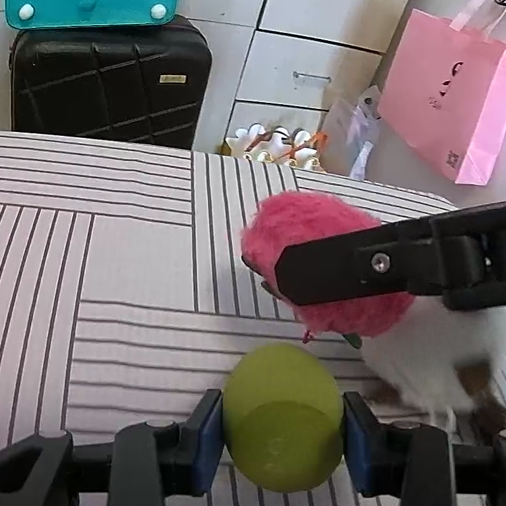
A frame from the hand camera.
- Seen from the camera, which is farther off, the green egg-shaped sponge or the striped table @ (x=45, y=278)?
= striped table
- Set the gripper width for the green egg-shaped sponge: how wide is it in meters?
= 0.033
- Q: distance between the green egg-shaped sponge @ (x=281, y=434) and the pink paper bag @ (x=454, y=99) in meters?
= 0.823
